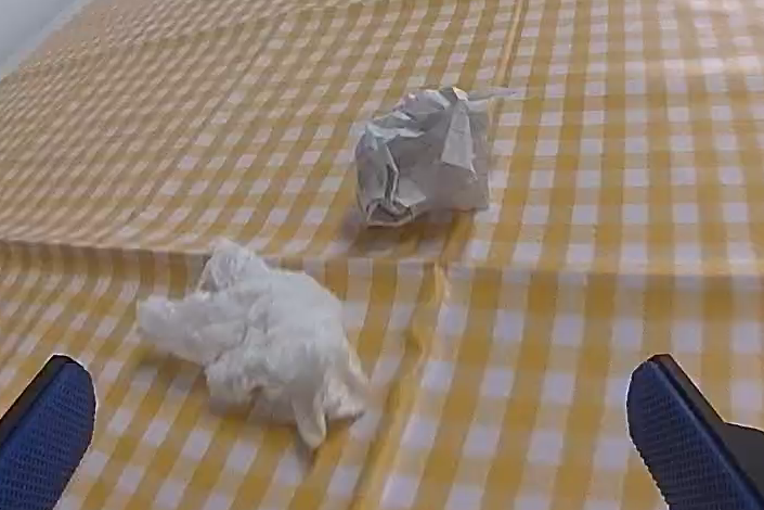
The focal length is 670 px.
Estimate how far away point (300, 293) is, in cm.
25.2
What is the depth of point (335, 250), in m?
0.303
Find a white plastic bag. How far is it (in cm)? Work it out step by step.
Location: (266, 333)
Endpoints: (213, 399), (317, 282)
Apparent size = sqrt((317 - 213)^2 + (399 - 282)^2) = 157 px
Physical size: about 6.0 cm
Distance = focal length * physical size / apparent size = 670 * 6.0 / 157 = 25.6 cm
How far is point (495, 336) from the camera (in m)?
0.238
